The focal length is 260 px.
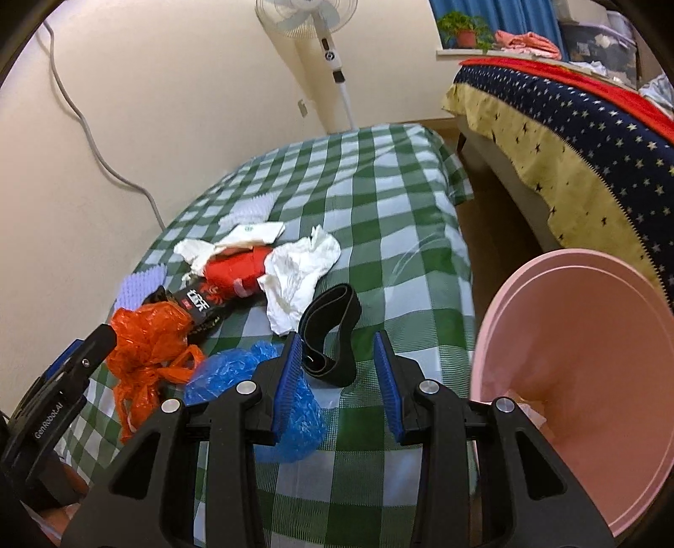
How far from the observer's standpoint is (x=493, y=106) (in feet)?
1.513

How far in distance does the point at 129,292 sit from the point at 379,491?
0.351 meters

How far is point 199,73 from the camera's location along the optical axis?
1.469ft

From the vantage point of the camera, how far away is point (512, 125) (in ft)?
1.305

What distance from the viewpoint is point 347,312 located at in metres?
0.160

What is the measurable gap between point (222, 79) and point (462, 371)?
855 millimetres

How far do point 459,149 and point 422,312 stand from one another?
46.42 inches

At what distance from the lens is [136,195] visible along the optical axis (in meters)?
0.349

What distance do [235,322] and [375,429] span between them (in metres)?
0.151

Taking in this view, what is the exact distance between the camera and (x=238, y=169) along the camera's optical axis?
0.532 metres

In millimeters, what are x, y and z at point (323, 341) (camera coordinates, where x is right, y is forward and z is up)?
(-9, 171, -43)

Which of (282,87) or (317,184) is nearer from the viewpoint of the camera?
(317,184)

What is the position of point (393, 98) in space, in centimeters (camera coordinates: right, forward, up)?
(31.6, 117.1, 99.5)

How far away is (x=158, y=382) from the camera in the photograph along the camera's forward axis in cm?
16.6

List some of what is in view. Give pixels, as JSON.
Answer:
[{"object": "pink bin", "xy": [590, 380]}]

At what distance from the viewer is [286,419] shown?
0.255 feet

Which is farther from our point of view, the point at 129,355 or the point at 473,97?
the point at 473,97
